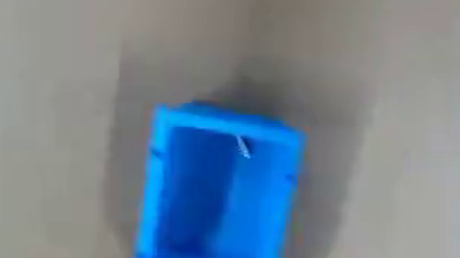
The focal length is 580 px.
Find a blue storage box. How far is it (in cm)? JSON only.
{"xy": [224, 167], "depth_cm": 52.5}
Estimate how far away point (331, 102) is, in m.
0.515
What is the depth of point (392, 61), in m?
0.508
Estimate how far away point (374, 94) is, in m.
0.513
